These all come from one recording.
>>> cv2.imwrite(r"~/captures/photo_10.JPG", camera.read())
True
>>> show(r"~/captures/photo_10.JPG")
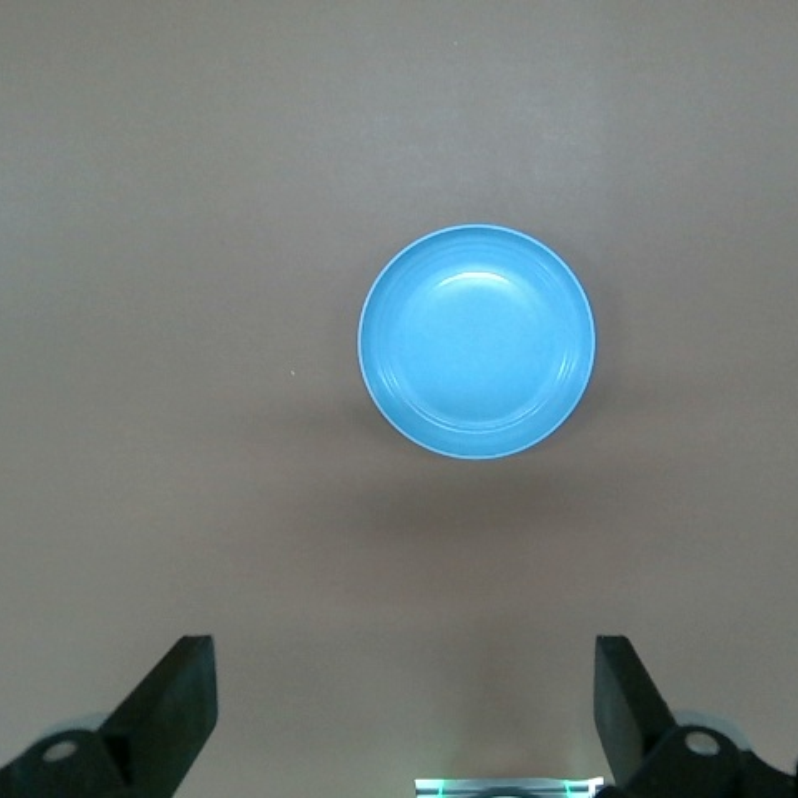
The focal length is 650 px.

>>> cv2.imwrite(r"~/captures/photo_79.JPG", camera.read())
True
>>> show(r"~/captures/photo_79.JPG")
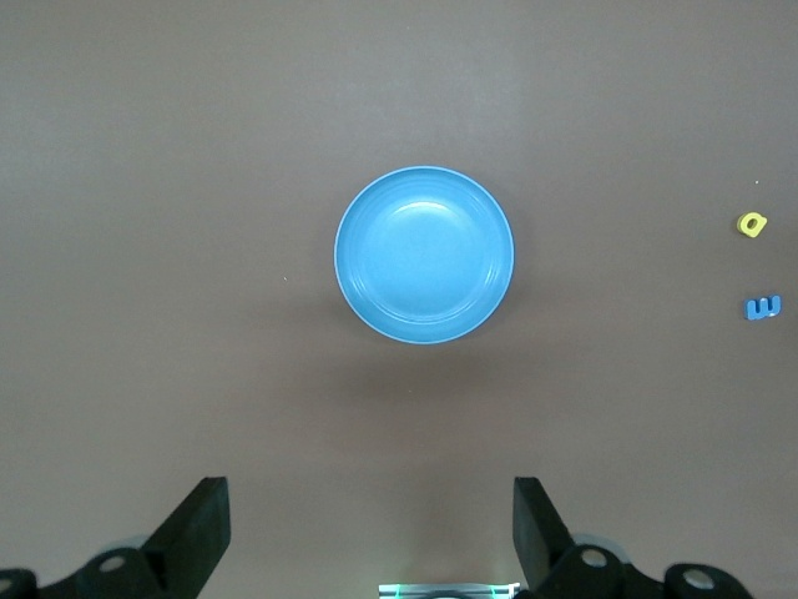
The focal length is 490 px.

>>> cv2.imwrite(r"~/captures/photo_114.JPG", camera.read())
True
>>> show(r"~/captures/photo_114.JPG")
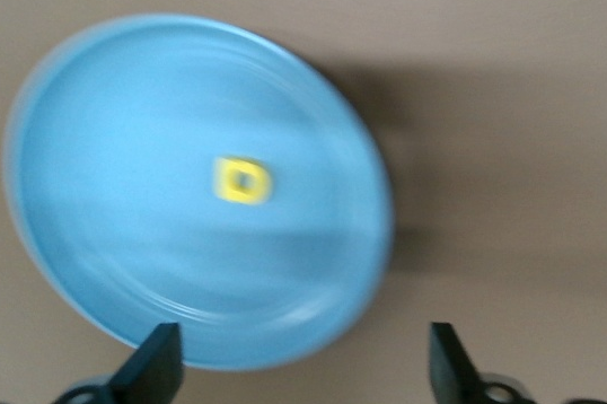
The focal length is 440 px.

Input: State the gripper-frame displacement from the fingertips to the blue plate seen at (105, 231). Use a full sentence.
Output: The three-part move needed to put the fingertips on the blue plate seen at (105, 231) is 12.2 cm left, 1.8 cm up and 9.0 cm forward.
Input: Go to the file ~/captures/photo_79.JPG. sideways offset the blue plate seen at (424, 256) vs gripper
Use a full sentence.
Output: Laterally, the blue plate seen at (424, 256) lies away from the gripper tips by 3.4 cm right.
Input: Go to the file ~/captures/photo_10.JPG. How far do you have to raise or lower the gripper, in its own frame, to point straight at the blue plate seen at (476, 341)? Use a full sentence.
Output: Aligning the fingers with the blue plate seen at (476, 341), as seen in the wrist camera, takes a vertical move of 8.3 cm up.
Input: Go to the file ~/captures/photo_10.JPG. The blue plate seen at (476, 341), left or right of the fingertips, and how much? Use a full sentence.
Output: Measured sideways from the fingers, the position of the blue plate seen at (476, 341) is 3.4 cm right.
